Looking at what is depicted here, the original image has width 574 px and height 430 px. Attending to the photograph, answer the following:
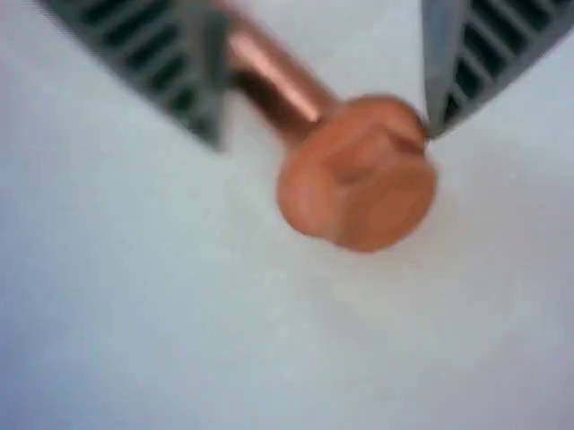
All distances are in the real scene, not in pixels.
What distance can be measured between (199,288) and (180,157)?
50 millimetres

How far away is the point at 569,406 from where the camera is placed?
201mm

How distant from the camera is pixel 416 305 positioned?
0.17 m

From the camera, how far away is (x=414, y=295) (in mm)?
165

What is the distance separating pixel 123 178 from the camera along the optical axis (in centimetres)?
13.3

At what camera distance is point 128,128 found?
0.13 m

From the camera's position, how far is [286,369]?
0.560 feet

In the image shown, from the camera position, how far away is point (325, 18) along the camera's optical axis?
4.89 inches

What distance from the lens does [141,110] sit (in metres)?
0.13

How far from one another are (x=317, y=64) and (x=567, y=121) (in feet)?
0.31

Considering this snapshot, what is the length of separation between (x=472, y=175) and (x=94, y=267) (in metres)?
0.14

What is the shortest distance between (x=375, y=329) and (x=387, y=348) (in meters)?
0.01

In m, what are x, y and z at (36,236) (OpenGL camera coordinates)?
(-0.084, -0.007, -0.136)

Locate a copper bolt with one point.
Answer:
(354,170)

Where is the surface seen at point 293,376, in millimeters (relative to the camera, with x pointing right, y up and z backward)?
(3, -69, -173)
